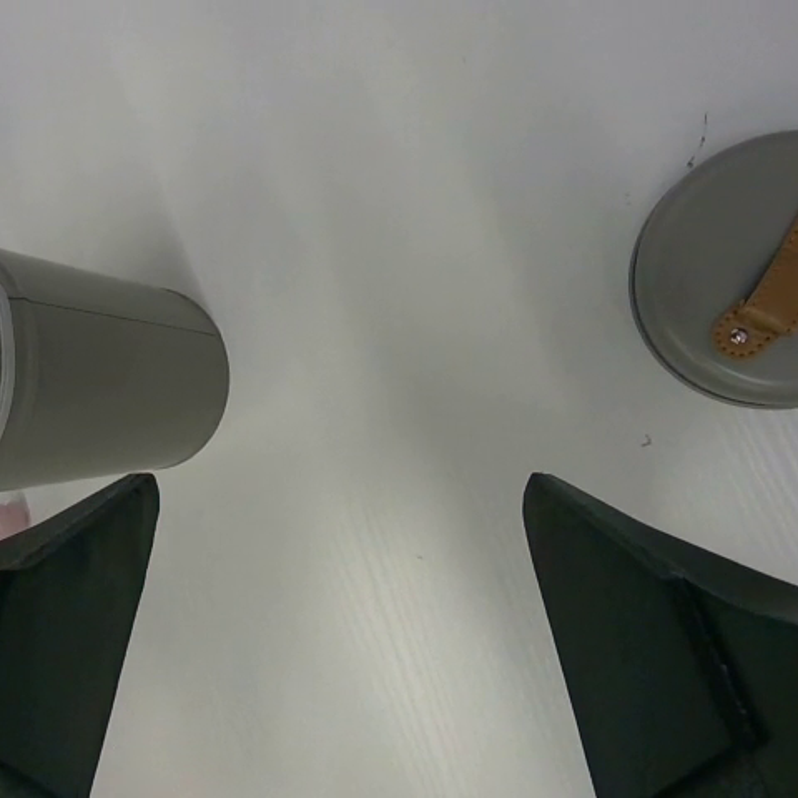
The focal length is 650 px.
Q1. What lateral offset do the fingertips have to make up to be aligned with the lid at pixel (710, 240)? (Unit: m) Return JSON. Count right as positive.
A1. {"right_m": 0.148}

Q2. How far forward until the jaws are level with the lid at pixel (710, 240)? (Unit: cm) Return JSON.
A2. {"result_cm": 13.5}

